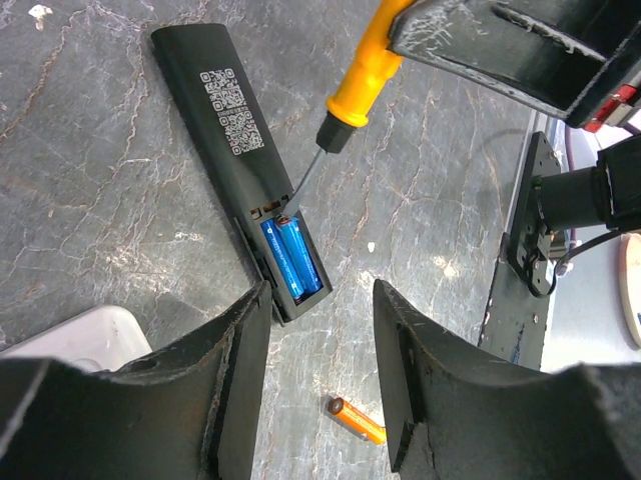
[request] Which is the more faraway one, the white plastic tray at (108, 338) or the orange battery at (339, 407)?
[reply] the orange battery
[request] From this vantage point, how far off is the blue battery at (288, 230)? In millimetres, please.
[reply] 199mm
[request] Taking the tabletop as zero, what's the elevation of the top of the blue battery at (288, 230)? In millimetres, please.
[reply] 16mm
